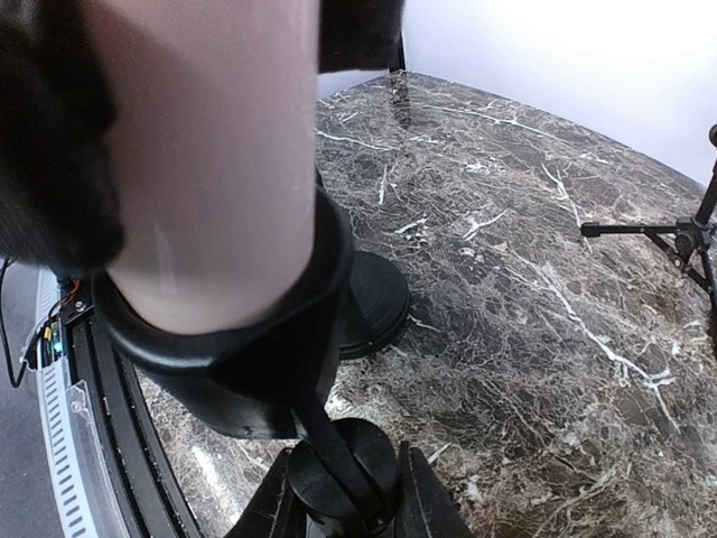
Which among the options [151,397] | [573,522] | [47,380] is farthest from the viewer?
[47,380]

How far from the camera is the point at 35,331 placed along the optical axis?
383 mm

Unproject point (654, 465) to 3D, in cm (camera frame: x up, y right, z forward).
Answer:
(-14.0, 22.0, 18.9)

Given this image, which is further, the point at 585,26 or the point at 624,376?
the point at 585,26

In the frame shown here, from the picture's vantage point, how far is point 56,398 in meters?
0.306

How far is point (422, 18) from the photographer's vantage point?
69.5 cm

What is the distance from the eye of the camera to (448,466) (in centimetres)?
23.0

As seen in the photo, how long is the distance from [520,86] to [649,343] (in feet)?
1.744

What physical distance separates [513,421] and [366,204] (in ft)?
0.952

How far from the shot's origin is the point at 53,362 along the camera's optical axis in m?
0.343

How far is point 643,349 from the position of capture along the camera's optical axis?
0.254 metres

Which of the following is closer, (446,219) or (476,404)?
(476,404)

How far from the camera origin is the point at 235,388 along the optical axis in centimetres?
5.6

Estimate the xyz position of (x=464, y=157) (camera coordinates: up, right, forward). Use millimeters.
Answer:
(151, 157, 486)

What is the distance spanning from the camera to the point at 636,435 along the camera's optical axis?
0.209 metres

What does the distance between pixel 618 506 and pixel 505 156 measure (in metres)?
0.432

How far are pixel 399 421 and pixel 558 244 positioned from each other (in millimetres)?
242

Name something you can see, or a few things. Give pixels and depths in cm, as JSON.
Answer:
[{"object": "black knob", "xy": [342, 465], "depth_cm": 7.2}, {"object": "microphone", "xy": [213, 146], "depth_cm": 3.8}, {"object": "clip", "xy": [252, 370], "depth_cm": 5.6}]
